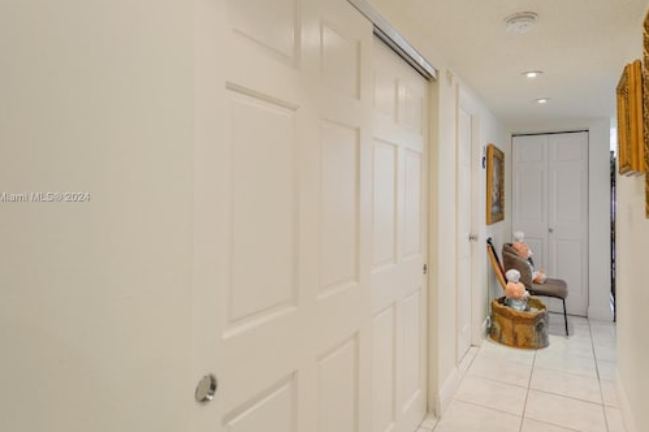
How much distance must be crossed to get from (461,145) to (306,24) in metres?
2.05

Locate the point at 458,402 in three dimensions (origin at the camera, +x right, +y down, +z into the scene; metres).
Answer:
(0.89, 1.24, 2.64)

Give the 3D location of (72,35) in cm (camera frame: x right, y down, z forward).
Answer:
(-42, -30, 66)

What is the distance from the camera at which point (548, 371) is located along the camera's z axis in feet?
10.0

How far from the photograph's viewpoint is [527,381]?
2904 millimetres

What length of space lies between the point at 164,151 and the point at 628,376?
2.80m

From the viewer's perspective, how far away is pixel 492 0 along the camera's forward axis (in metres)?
1.74

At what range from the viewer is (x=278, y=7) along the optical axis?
3.73ft

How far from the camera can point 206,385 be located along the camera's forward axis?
0.95 m

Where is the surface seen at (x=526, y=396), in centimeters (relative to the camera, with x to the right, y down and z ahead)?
(138, 123, 270)

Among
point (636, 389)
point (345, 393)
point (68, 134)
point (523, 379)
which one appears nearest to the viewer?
point (68, 134)

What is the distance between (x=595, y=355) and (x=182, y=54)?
392 cm

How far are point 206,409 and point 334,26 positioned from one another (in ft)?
4.13

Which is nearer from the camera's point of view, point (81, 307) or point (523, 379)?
point (81, 307)

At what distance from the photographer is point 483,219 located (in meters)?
3.63

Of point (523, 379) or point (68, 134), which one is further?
point (523, 379)

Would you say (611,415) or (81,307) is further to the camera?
(611,415)

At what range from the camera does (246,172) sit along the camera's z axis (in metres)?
1.06

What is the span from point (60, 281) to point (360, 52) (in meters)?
1.30

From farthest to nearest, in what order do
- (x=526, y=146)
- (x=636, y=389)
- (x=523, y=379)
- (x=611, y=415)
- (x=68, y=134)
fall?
1. (x=526, y=146)
2. (x=523, y=379)
3. (x=611, y=415)
4. (x=636, y=389)
5. (x=68, y=134)

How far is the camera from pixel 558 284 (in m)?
3.91

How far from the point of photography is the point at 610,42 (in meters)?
2.18

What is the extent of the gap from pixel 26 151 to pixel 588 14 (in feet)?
7.72
